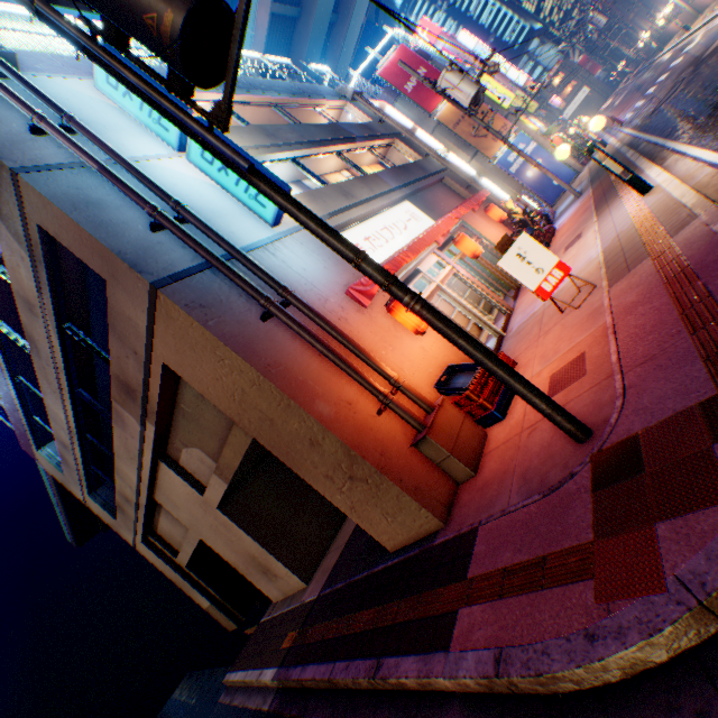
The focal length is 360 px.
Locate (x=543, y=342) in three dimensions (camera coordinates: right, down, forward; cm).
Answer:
(362, -32, 704)

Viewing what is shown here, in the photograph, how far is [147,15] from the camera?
3381mm

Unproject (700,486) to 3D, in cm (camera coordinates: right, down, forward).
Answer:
(233, 87, 245)

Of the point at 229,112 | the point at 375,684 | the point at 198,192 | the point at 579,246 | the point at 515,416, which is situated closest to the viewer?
the point at 229,112

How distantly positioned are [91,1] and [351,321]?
5.28m

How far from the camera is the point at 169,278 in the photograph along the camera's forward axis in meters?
5.83

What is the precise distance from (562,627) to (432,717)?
1747 millimetres

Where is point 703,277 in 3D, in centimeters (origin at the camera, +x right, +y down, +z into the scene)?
(389, -92, 405)

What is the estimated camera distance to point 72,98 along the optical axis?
7.67 metres

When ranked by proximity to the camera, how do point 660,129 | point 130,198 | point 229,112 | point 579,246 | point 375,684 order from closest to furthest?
point 229,112, point 375,684, point 130,198, point 579,246, point 660,129

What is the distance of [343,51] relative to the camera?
3341cm

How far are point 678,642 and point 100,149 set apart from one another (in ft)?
32.0

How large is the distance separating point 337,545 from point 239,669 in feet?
13.9

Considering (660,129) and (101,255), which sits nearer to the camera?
(101,255)

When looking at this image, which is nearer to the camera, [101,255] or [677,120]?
[101,255]

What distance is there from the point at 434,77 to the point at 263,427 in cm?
2548

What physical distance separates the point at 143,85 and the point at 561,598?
6.45 meters

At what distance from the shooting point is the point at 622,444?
3348 mm

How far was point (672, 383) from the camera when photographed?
335 centimetres

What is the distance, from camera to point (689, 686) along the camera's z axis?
77.7 inches

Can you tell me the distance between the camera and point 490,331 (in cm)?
1025

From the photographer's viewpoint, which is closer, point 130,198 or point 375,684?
point 375,684

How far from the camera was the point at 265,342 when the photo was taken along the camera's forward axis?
5902 mm
